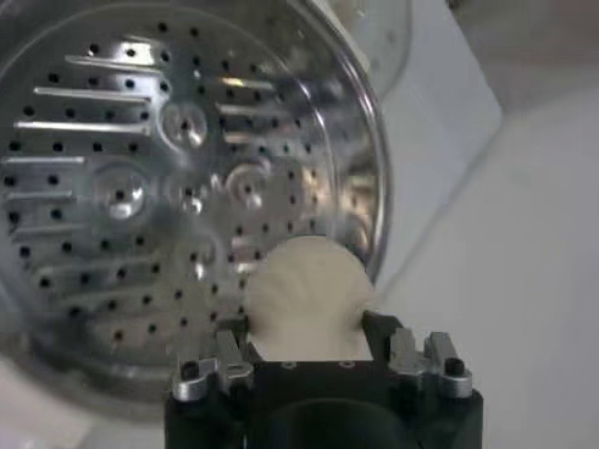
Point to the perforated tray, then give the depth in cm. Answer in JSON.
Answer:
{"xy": [140, 208], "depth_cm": 30.0}

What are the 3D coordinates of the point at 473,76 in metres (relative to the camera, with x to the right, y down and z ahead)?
(0.306, -0.260, 0.714)

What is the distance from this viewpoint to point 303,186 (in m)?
0.36

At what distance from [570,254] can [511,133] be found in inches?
12.17

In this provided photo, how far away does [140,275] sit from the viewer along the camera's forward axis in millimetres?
301

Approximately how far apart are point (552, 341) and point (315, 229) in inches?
11.22

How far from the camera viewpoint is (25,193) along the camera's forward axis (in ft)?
0.86

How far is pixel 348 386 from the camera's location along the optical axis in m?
0.15

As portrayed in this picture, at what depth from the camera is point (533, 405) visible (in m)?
0.39

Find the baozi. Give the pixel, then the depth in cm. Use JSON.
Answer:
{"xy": [304, 293], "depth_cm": 22.2}

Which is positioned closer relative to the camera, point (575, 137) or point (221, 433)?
point (221, 433)

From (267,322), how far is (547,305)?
0.38 meters

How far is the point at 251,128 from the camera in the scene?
1.126 ft

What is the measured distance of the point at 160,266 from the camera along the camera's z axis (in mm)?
309

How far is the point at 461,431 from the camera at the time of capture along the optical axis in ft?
0.45

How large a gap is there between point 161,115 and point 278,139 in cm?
10.0

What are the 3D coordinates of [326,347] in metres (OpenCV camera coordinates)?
(0.014, 0.066, 0.216)

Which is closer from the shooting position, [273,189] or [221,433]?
[221,433]

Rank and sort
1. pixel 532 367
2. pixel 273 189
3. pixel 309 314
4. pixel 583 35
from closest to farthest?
pixel 309 314 < pixel 273 189 < pixel 532 367 < pixel 583 35
